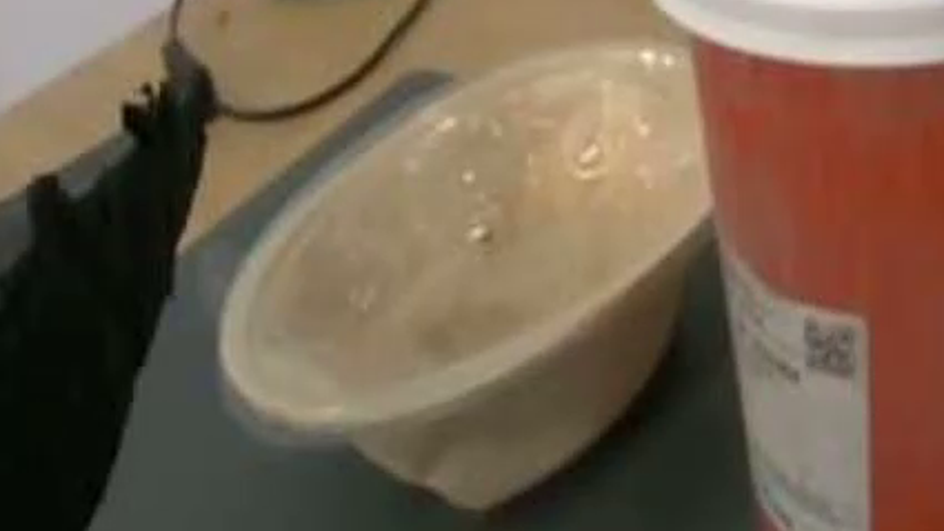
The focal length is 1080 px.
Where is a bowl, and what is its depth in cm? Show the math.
Location: (452, 309)
Edges: (389, 129), (604, 430)
Span in pixels = sqrt((604 - 389)^2 + (430 - 129)^2) = 370 px
Actual span ≈ 13.7 cm
Depth = focal length * actual span / span in pixels = 1080 * 13.7 / 370 = 40.0 cm
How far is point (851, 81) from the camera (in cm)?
19.4
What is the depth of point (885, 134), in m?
0.196
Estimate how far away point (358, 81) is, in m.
0.642
